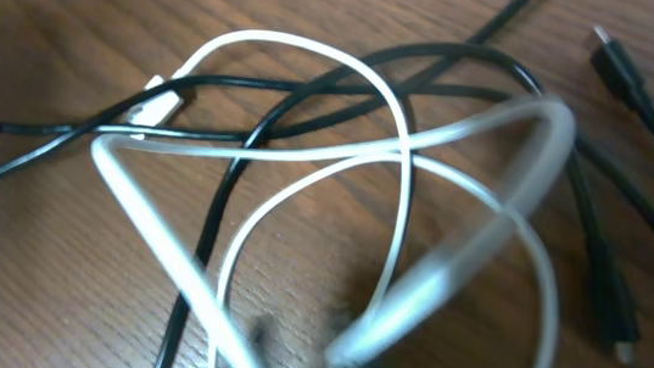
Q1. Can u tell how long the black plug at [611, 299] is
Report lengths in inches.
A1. about 1.5 inches

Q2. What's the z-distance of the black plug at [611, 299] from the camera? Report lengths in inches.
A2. about 4.7 inches

